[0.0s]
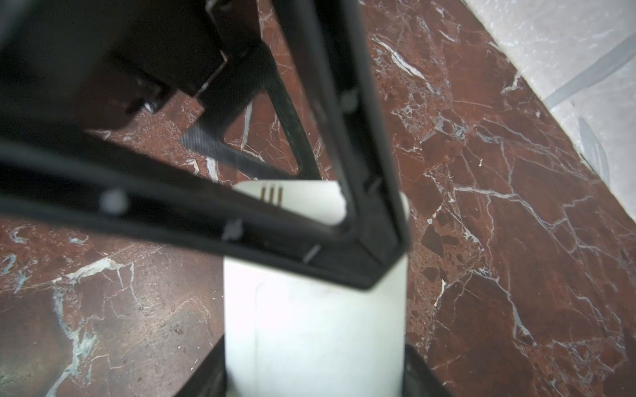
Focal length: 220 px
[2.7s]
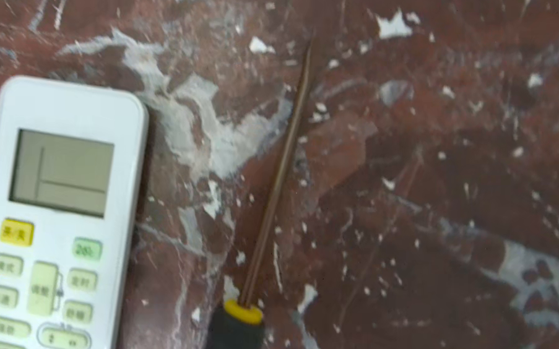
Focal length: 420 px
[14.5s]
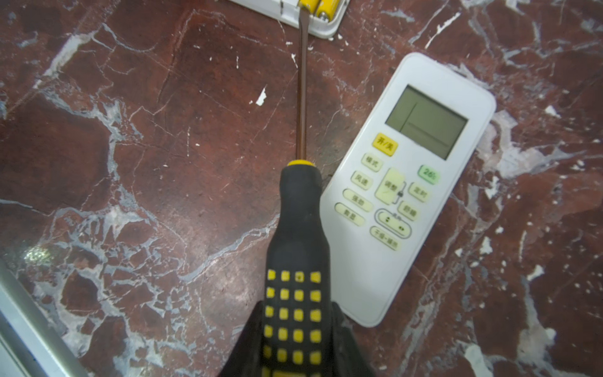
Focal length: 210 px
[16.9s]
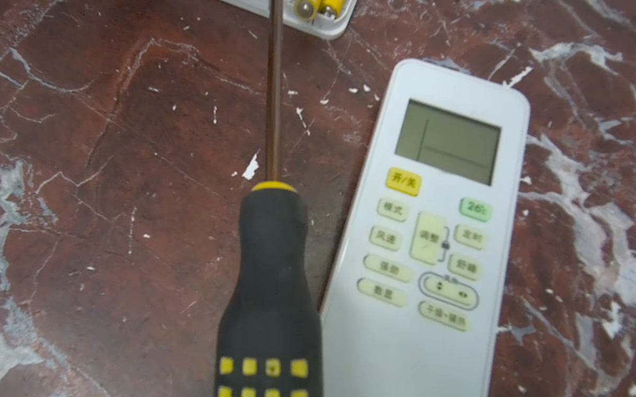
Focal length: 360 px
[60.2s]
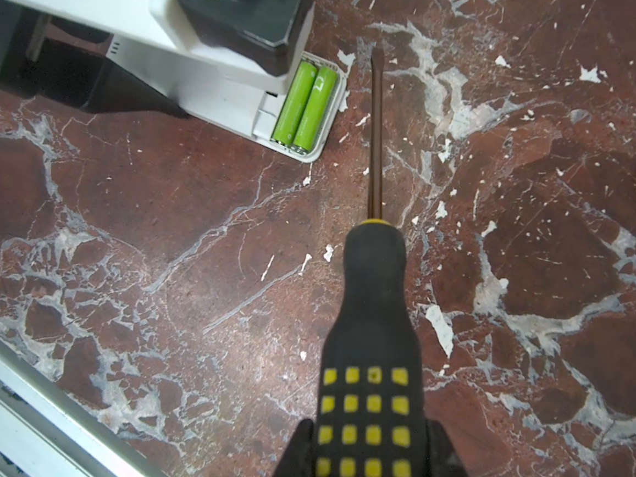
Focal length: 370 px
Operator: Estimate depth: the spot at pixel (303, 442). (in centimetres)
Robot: I'd say 7.7 cm.
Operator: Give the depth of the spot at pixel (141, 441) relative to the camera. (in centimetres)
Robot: I'd estimate 23.0 cm.
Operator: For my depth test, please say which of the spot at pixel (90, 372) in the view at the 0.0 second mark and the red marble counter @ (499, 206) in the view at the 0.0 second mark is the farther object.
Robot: The red marble counter @ (499, 206) in the view at the 0.0 second mark is the more distant one.
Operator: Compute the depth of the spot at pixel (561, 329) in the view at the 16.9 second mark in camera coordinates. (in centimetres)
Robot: Somewhere near 14.5 cm.
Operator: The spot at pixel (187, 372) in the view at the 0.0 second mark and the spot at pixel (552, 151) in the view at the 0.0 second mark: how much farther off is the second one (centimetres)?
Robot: 12.2 cm, approximately.
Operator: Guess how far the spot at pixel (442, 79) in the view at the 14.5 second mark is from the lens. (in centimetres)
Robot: 11.5 cm or so.
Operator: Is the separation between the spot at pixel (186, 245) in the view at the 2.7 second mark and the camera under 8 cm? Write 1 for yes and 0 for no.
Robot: 0
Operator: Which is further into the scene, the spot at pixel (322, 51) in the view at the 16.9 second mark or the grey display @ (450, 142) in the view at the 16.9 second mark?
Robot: Probably the spot at pixel (322, 51) in the view at the 16.9 second mark.
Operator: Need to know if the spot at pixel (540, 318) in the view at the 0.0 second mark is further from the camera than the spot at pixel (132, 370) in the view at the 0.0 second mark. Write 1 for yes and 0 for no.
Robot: 1
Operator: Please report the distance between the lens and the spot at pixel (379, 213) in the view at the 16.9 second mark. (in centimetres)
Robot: It's about 13.3 cm away.
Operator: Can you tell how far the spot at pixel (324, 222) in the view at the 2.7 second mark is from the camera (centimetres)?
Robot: About 16.6 cm.
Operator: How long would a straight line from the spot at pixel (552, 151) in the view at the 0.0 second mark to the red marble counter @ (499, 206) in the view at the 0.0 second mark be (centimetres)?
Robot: Estimated: 13.0 cm.
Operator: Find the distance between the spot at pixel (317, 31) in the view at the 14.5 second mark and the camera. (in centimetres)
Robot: 13.7 cm or so.
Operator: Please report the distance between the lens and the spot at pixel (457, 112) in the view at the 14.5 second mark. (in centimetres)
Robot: Roughly 11.3 cm.
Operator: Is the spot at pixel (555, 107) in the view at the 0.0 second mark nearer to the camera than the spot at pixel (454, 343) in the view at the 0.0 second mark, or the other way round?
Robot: The spot at pixel (454, 343) in the view at the 0.0 second mark is in front.
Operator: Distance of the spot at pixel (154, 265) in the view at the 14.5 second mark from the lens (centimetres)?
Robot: It's 12.7 cm away.
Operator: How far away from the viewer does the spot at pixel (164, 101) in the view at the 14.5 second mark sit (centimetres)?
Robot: Close to 14.0 cm.
